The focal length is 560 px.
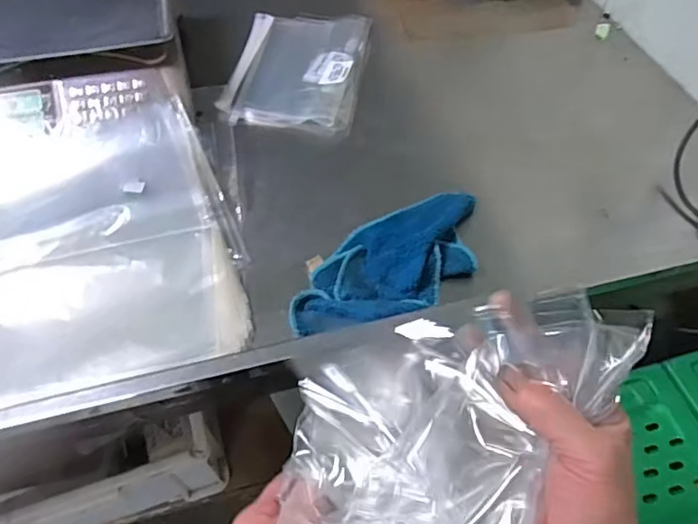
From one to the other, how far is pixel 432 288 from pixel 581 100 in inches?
17.00

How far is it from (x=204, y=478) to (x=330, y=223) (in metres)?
0.425

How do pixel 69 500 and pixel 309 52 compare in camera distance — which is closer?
pixel 69 500

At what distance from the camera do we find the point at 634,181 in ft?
2.728

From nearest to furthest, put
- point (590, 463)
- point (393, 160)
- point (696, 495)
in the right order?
point (590, 463), point (696, 495), point (393, 160)

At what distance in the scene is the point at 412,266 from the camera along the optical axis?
0.628 m

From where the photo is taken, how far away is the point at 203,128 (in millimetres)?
749

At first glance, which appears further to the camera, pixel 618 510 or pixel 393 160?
pixel 393 160

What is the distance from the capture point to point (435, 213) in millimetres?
676

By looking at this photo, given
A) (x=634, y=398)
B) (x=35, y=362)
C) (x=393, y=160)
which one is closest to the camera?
(x=35, y=362)

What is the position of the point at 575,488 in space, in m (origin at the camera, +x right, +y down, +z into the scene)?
(0.108, 0.107, 0.268)

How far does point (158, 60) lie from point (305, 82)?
8.40 inches

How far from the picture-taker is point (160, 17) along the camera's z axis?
779mm

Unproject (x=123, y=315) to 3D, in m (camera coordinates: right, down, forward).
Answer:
(-0.245, 0.058, 0.596)

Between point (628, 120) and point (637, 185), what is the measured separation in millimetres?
96

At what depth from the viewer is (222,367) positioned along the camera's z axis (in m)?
0.552

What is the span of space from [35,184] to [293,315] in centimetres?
39.8

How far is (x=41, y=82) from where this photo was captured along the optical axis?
2.417 feet

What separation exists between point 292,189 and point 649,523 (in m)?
0.579

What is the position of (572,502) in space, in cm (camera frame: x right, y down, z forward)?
(10.7, 11.5, 26.9)

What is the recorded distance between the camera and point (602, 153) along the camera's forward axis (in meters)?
0.850

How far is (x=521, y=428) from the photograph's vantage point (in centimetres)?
29.6

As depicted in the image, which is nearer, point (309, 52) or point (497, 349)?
point (497, 349)
